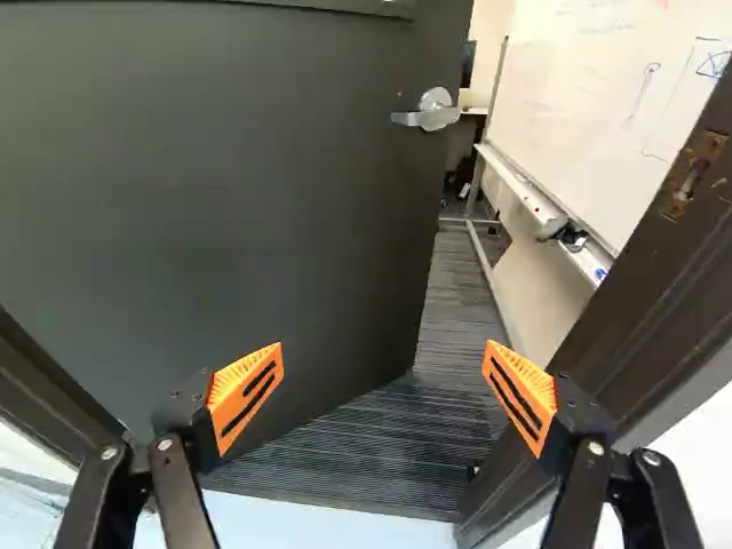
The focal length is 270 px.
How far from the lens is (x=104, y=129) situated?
1.185 feet

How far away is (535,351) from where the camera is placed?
3.718ft

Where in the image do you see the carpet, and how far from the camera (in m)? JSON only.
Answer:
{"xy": [343, 458], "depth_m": 0.944}

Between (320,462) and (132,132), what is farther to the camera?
(320,462)

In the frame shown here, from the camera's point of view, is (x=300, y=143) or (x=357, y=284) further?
(x=357, y=284)

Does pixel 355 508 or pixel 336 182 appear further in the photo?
pixel 355 508

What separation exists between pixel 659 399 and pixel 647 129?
0.681 meters

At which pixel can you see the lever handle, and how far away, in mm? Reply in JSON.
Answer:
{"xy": [436, 111], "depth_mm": 544}

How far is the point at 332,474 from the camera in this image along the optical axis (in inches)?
35.67

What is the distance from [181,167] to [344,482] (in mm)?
968

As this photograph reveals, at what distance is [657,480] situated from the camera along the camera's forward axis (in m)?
0.089

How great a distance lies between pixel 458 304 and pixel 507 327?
31.7 centimetres

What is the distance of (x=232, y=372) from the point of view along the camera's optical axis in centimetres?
14.5

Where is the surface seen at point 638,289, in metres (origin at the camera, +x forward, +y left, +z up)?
(0.249, -0.245, -0.002)

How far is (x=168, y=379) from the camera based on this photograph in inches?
24.65

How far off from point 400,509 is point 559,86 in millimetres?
1518

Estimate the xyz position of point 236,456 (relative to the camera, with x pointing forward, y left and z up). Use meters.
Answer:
(0.932, 0.479, -0.581)

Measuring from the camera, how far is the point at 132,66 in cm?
34.1

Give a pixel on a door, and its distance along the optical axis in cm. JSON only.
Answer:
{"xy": [252, 206], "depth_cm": 51.1}

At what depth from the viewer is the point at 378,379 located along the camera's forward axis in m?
1.103
